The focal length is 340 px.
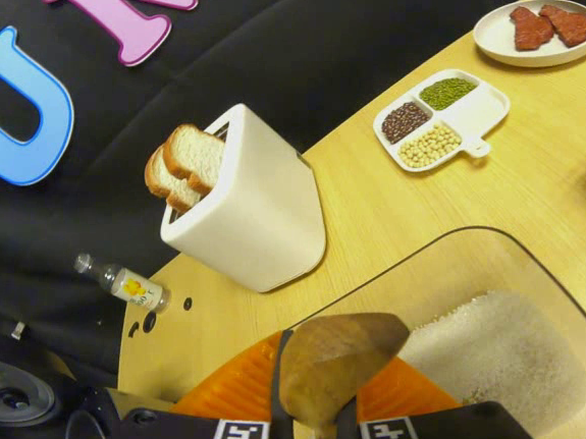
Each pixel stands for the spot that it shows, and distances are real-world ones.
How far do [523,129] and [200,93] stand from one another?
0.523m

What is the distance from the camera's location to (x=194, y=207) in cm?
34.4

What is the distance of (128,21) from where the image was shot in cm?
41.6

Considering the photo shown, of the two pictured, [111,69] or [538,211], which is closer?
[538,211]

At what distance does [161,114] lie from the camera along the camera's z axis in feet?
1.773

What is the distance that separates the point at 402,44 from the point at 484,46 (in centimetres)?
21.8

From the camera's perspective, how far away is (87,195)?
1.939 feet

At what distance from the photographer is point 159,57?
47.5 cm

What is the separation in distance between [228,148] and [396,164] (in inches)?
8.93

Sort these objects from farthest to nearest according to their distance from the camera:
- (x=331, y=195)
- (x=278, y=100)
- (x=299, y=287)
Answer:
1. (x=278, y=100)
2. (x=331, y=195)
3. (x=299, y=287)

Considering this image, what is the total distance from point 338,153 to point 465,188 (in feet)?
0.794

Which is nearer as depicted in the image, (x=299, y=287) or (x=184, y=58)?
(x=299, y=287)

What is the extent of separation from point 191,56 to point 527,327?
2.094 feet

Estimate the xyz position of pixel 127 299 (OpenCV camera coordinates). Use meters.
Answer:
(-0.325, 0.186, 0.568)

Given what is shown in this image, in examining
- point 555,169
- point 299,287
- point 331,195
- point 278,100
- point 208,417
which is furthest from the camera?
point 278,100

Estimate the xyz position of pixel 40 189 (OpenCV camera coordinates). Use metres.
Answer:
(-0.556, -0.057, 0.550)

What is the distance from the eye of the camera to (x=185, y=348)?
0.493m

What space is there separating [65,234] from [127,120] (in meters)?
0.349

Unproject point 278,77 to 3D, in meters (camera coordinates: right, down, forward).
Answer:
(-0.029, -0.296, 0.551)

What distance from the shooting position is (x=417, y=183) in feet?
1.263

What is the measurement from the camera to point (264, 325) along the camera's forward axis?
16.44 inches

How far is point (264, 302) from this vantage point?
442 millimetres

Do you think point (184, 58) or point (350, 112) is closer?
point (184, 58)
